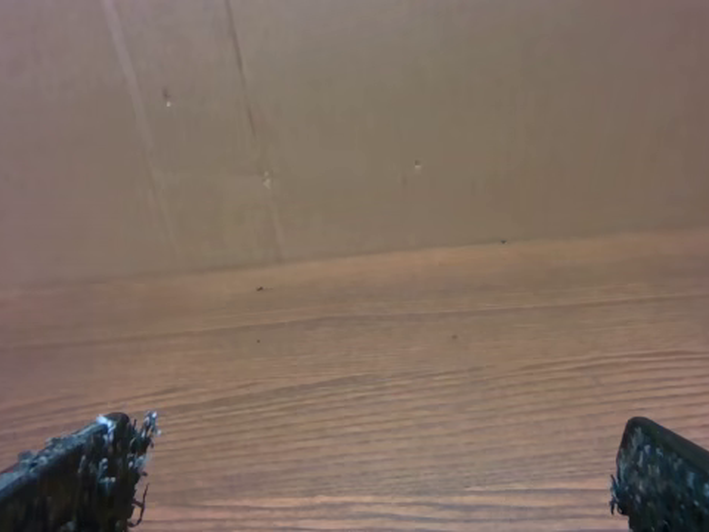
### Hey, which is nearer the camera, the brown cardboard wall at 436,118 or the spot at 189,251?
the brown cardboard wall at 436,118

### At what distance from the camera does the spot at 108,362 appear? (Unit: centimetres)
about 49.5cm

### Which is at a greater distance from the camera, the spot at 653,350 or the spot at 532,314?
the spot at 532,314

### Distance of the spot at 126,457 from camera < 5cm?
no

### Where along the depth axis is the spot at 526,87, counting from the camera? (Unit: centimetres)
about 53.7cm

